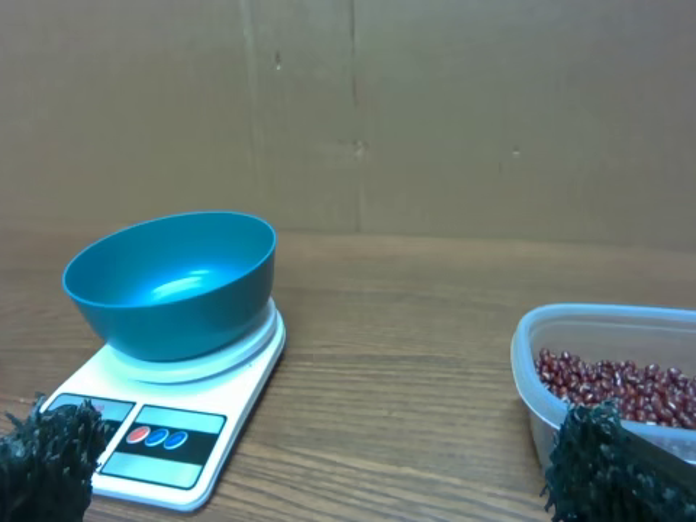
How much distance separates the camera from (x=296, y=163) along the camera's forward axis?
0.633 meters

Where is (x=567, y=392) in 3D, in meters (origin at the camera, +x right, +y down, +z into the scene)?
(0.136, 0.082, 0.296)

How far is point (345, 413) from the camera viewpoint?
1.142 ft

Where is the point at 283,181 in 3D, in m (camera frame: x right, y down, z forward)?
(-0.090, -0.109, 0.649)

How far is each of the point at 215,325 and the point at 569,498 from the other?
10.93 inches

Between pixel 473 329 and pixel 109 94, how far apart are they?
592 millimetres

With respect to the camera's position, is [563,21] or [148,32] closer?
[563,21]

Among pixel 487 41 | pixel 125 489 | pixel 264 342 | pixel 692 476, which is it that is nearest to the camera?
pixel 692 476

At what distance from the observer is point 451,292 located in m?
0.499

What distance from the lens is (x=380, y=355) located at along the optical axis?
0.408 m

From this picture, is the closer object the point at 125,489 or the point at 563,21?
the point at 125,489

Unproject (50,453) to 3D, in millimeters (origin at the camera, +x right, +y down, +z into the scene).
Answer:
(-51, 33, 78)

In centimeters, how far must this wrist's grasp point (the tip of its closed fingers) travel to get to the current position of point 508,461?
25.2

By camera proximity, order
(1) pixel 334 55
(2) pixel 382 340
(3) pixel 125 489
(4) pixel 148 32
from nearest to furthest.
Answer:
(3) pixel 125 489, (2) pixel 382 340, (1) pixel 334 55, (4) pixel 148 32

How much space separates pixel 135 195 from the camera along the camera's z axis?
2.362 feet

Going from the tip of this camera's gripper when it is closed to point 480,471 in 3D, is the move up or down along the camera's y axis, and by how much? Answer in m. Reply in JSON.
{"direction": "down", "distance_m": 0.098}

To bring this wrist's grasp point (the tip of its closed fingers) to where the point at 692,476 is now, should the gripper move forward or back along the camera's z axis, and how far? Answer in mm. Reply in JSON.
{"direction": "back", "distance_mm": 29}

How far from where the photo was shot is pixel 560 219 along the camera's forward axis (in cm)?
57.9

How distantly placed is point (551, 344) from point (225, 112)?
0.499m

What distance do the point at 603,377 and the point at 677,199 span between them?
34.5 cm

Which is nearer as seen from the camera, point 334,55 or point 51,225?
point 334,55

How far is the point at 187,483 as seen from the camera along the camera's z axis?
28.1 centimetres

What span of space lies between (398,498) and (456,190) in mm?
402

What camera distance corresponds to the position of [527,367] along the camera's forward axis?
27.2 cm

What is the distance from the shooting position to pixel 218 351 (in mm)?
355

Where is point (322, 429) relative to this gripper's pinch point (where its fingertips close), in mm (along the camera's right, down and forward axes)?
(-15, 86, 241)

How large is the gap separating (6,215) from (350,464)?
0.815m
